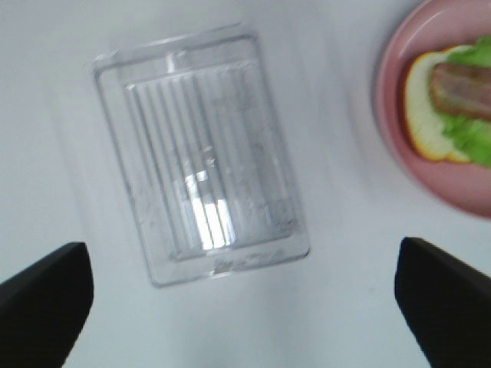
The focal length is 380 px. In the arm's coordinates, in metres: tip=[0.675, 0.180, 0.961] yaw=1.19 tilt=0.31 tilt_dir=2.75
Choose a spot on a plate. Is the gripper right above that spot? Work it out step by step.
Plate: at (439, 24)
Spot straight below the gripper: (237, 189)
Offset right in the image ≈ 0.176 m
Offset up in the image ≈ 0.150 m
Image right, in the arm's axes = (cos(yaw), sin(yaw)) = (cos(1.19), sin(1.19)) = (0.372, 0.928)
Image up, in the arm's axes = (-sin(yaw), cos(yaw)) = (-0.928, 0.372)
Move = offset right * image right + offset up * image up = 0.176 * (0.372, 0.928) + 0.150 * (-0.928, 0.372) = (-0.074, 0.219) m
Goal = tip + move = (0.675, 0.180) + (-0.074, 0.219) = (0.601, 0.399) m
Length of the move = sqrt((-0.074)^2 + 0.219^2) = 0.231 m
Lined up (within 0.02 m)? 0.231 >= 0.02, so no
